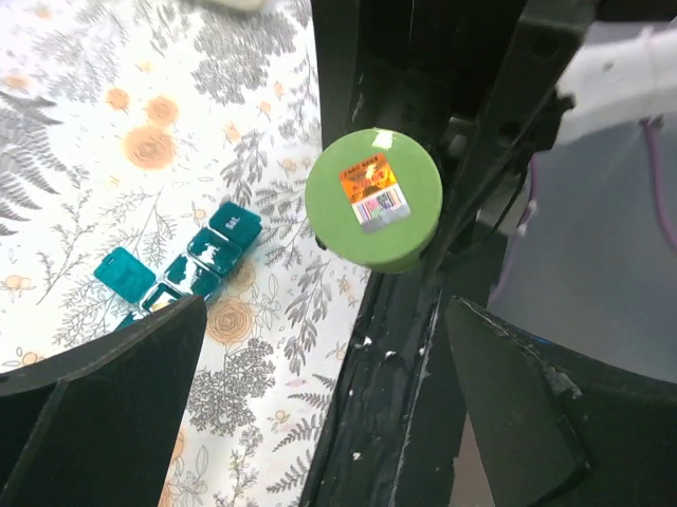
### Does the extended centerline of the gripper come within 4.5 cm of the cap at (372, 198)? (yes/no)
Yes.

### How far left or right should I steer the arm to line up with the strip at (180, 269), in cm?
left by 11.8

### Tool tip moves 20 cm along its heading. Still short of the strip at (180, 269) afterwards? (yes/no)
No.

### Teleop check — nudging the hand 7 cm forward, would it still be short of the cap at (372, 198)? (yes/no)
No.

